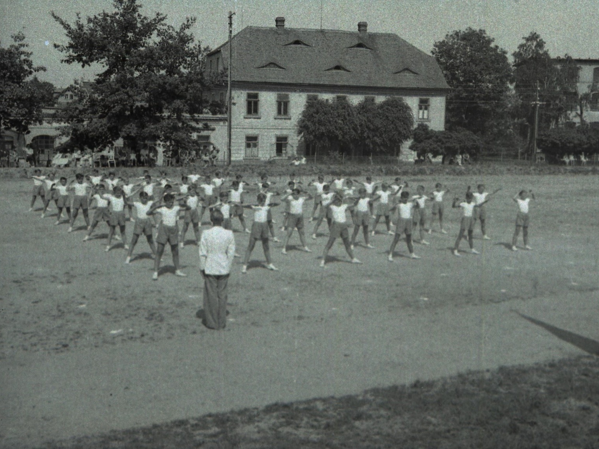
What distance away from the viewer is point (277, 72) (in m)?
57.3

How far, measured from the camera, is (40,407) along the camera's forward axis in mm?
8380

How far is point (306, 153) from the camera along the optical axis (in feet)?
189

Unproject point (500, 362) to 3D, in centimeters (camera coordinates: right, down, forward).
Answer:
(280, 192, 1021)

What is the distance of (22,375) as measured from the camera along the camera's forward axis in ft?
31.3

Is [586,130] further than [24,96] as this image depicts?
Yes

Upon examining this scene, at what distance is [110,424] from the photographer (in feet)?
25.9

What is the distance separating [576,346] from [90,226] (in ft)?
47.7

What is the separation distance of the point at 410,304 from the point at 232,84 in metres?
44.9

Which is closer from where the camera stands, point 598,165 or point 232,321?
point 232,321

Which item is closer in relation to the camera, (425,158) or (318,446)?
(318,446)

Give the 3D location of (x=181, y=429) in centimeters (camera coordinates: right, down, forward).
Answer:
(-125, 217, 774)

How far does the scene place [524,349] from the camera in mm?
10853

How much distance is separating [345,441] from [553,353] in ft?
15.1

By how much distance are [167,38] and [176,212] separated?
3117 centimetres

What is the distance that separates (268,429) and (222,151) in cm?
5112

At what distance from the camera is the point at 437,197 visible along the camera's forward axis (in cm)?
2397

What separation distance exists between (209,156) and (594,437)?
138 ft

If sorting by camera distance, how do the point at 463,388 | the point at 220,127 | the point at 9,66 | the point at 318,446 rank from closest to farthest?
1. the point at 318,446
2. the point at 463,388
3. the point at 9,66
4. the point at 220,127

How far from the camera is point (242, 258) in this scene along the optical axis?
61.6 feet

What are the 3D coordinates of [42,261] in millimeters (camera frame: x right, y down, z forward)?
(-6265, 906, 17886)

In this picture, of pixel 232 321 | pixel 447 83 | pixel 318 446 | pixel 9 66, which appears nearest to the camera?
pixel 318 446

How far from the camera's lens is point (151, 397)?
28.7 ft
